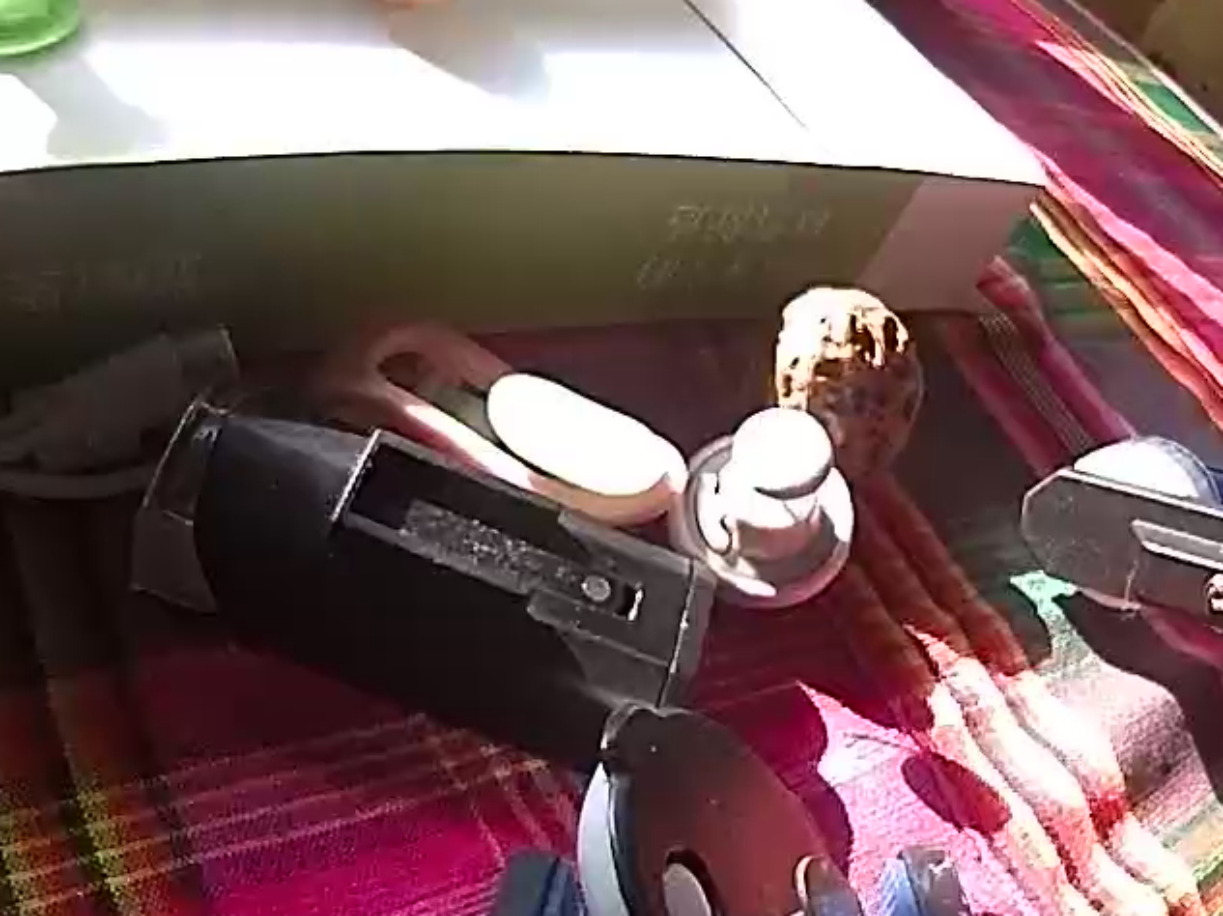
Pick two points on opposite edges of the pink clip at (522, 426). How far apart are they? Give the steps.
Physical size ≈ 4.6 cm
Edge pixels: (342, 349), (676, 492)
Size in pixels = √((676 − 342)² + (492 − 349)²) = 363 px
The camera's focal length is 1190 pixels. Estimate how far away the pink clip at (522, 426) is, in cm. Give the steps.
Depth = focal length × physical size ÷ size in pixels = 1190 × 4.6 ÷ 363 = 15.1 cm
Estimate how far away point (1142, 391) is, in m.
0.27
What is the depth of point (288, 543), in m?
0.12
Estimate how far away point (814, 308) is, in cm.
17.5
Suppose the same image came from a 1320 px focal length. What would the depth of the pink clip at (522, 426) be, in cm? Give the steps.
Depth = focal length × physical size ÷ size in pixels = 1320 × 4.6 ÷ 363 = 16.7 cm
